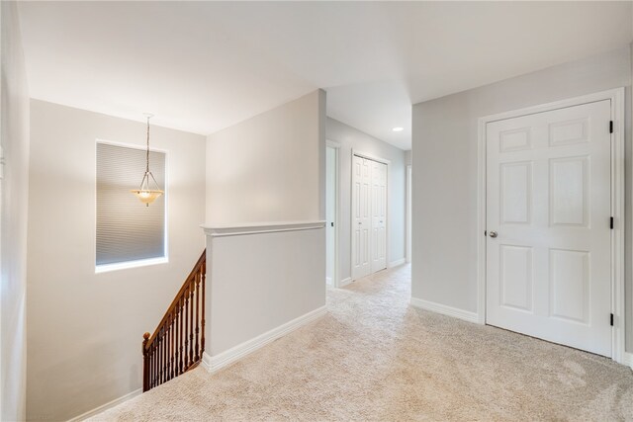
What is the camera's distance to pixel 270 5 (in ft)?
5.23

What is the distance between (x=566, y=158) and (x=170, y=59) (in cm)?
335

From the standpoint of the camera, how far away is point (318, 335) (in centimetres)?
233

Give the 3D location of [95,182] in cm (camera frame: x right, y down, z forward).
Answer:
(-288, -37, 344)

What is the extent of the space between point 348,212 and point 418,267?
1353 mm

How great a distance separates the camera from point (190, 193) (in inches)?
172

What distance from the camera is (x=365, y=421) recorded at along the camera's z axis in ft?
4.58

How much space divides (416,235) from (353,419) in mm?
1999

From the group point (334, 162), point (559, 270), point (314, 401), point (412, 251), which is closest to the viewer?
point (314, 401)

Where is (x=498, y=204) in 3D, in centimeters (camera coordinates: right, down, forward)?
(171, -6, 246)

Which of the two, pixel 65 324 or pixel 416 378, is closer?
pixel 416 378

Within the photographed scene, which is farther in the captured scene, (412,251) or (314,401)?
(412,251)

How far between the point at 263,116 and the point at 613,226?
137 inches

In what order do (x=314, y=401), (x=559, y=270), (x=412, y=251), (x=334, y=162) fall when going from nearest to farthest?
1. (x=314, y=401)
2. (x=559, y=270)
3. (x=412, y=251)
4. (x=334, y=162)

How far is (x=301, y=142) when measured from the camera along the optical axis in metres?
2.87

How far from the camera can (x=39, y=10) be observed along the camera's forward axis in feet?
5.41

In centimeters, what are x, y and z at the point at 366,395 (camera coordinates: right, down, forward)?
(30, 111, 158)

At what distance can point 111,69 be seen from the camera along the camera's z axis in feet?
7.64

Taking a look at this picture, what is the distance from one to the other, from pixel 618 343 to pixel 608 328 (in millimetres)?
100

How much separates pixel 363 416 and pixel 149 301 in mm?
3582

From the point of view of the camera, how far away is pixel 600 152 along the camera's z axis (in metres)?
2.00

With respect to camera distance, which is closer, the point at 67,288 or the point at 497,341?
the point at 497,341

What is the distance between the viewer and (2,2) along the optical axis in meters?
1.30
